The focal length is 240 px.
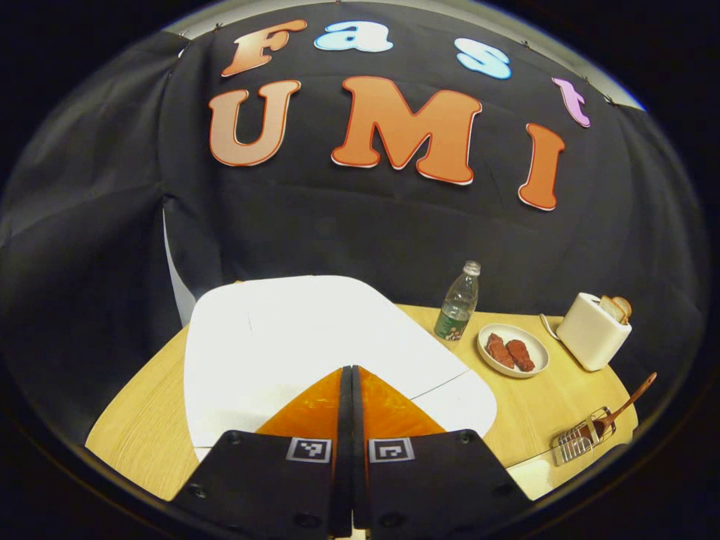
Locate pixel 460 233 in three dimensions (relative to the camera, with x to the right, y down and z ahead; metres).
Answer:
(0.268, -0.110, 0.593)

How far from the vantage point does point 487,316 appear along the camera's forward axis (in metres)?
0.618

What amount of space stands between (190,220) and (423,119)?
2.710 ft

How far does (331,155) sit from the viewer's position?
52.8cm

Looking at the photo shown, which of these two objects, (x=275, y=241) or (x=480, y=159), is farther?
(x=275, y=241)

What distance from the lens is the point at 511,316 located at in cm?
61.8

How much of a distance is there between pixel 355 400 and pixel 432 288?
60.4 centimetres

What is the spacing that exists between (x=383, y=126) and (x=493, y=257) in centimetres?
49.6

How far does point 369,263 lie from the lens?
2.153ft

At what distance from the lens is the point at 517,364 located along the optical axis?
1.306ft

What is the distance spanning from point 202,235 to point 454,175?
845 millimetres

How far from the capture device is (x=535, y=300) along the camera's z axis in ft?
2.143

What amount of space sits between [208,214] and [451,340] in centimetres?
84.0

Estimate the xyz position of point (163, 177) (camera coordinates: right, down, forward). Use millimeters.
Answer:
(-691, -381, 576)

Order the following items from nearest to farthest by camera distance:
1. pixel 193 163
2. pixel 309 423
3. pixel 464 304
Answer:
pixel 309 423 → pixel 464 304 → pixel 193 163

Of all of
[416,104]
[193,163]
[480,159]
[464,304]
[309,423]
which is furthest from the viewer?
[193,163]

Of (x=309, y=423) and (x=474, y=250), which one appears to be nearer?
(x=309, y=423)

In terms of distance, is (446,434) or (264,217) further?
(264,217)

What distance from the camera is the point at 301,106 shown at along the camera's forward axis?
469 millimetres

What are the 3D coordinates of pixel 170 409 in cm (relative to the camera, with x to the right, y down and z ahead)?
(-28.2, 24.0, 21.5)

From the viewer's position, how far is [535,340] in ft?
1.499

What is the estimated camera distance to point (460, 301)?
0.393 m

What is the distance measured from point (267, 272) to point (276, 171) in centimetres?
35.7
